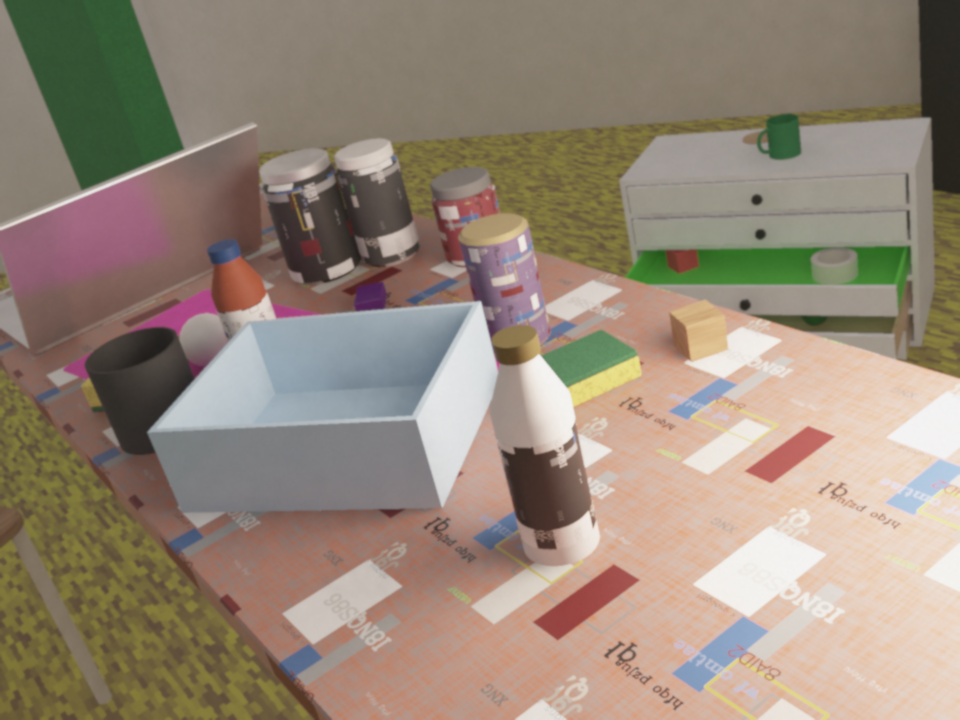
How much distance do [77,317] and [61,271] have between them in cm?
8.3

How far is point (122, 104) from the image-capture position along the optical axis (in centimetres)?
266.2

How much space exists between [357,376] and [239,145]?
1.395 feet

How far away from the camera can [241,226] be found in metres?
1.40

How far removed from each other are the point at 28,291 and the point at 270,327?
1.236 feet

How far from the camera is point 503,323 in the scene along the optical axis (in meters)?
1.01

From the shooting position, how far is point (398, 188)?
126.7 cm

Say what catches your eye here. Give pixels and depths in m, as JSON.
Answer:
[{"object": "bin", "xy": [332, 387], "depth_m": 1.040}, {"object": "laptop", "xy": [128, 240], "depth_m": 1.278}]

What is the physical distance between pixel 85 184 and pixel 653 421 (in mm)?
2893

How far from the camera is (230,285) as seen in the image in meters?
1.04

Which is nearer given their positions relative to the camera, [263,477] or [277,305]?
[263,477]

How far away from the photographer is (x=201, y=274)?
55.37 inches

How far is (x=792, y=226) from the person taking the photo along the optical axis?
2.60m

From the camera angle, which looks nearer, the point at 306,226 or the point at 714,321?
the point at 714,321

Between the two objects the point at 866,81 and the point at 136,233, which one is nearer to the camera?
the point at 136,233

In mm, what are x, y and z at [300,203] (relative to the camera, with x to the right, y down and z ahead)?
(-208, -181, 1244)

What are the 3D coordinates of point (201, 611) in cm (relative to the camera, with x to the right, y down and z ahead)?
(-60.5, 54.6, 233.7)

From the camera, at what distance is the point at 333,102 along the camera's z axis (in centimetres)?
527.0
